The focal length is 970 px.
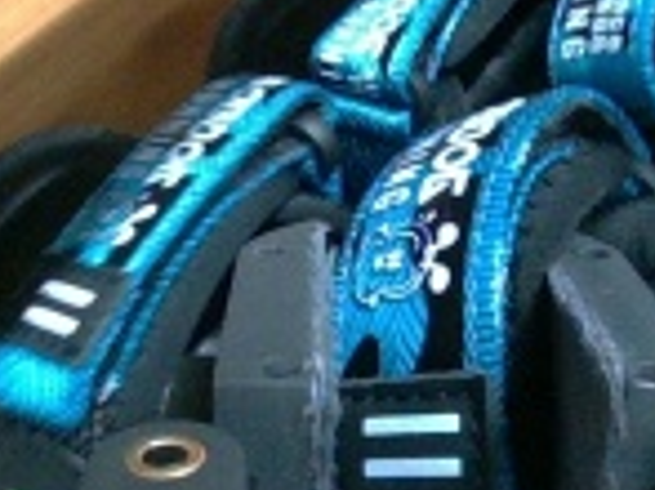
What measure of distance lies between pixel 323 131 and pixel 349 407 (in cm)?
6.0

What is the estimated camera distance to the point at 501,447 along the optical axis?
0.081 meters

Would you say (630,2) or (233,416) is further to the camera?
(630,2)

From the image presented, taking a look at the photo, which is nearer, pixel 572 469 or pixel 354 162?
pixel 572 469

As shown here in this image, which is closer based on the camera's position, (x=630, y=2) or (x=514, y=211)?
(x=514, y=211)

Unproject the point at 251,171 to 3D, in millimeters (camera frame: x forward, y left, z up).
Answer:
(123, 10, 9)

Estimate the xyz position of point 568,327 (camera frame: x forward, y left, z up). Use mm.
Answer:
(82, -20, -7)

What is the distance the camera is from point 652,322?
0.078 metres

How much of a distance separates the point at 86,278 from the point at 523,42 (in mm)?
76

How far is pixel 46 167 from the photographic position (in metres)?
0.161

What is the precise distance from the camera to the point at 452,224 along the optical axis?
90 mm

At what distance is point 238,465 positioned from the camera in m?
0.066

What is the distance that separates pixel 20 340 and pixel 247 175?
3.4 centimetres

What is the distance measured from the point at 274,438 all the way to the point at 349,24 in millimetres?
92

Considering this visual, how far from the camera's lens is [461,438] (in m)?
0.081

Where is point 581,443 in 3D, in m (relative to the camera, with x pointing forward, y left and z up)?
(0.077, -0.020, -0.016)

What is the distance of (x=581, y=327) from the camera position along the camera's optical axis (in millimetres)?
79

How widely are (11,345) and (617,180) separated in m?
0.067

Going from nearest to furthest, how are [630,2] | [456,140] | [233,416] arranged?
[233,416]
[456,140]
[630,2]

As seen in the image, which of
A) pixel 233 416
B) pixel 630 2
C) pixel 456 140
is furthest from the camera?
pixel 630 2

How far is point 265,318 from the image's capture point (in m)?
0.082

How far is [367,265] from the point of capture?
3.64 inches

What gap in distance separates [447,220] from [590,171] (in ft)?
0.056
